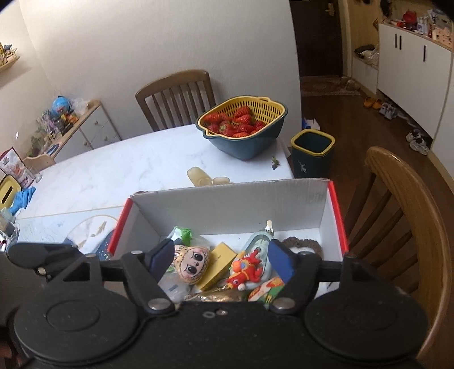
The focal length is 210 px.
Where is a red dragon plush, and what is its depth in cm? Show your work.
Location: (245, 267)
Endpoints: (231, 264), (262, 273)
Size in the image = √((262 - 231)² + (273 - 264)²) = 32 px
Physical size ≈ 4.0 cm
Depth = focal length · physical size / size in the image = 210 · 4.0 / 32 = 26.2 cm
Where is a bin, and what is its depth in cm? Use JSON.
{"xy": [309, 155], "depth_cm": 111.3}
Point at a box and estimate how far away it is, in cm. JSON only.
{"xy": [301, 208], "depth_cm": 27.6}
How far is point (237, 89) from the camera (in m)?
1.182
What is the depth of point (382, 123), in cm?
156.8
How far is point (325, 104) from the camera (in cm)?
196.1
